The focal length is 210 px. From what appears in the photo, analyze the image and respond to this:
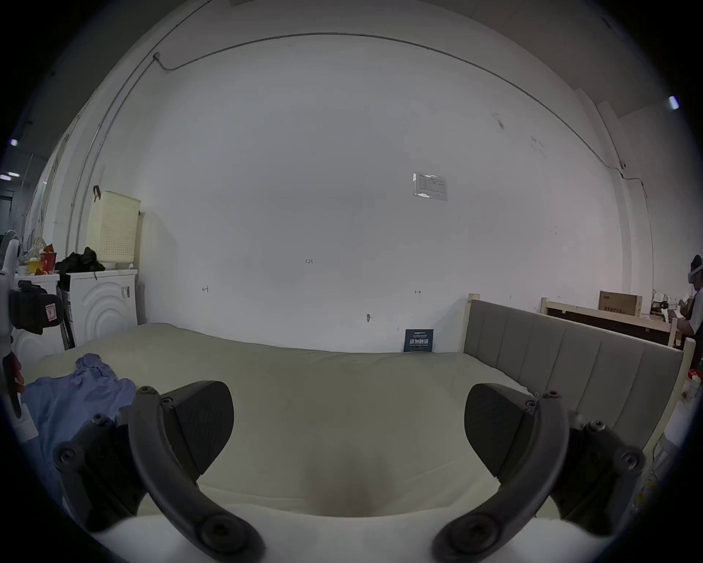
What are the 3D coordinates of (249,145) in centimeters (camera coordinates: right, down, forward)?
(-63.4, -84.4, 101.0)

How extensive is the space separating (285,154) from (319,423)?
1.296 meters

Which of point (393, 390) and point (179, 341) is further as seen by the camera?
point (179, 341)

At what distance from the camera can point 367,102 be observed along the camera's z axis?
40.95 inches

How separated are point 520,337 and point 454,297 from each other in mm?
533

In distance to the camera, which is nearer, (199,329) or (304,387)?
(304,387)

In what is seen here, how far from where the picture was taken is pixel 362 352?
44.30 inches

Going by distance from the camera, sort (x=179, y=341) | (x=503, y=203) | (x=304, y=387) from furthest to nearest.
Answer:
1. (x=503, y=203)
2. (x=179, y=341)
3. (x=304, y=387)

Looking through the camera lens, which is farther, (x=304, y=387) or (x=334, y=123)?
(x=334, y=123)

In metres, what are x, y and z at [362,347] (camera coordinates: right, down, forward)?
(0.059, 0.364, 1.125)

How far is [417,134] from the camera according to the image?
3.536ft

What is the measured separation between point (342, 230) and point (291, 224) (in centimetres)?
28.2

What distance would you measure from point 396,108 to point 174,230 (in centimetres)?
167.5

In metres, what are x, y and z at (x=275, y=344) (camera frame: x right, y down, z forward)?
(-0.426, 0.352, 1.087)

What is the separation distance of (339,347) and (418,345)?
0.462 m

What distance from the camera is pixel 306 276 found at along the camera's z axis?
108.6 centimetres

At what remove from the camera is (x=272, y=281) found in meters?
1.074

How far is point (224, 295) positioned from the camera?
1059 millimetres

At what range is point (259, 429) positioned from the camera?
16.31 inches

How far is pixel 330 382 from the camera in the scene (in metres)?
0.721

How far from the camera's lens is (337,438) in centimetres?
42.8

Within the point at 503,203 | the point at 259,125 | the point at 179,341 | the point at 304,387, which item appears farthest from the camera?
the point at 503,203

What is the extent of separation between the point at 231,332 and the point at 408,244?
1137mm
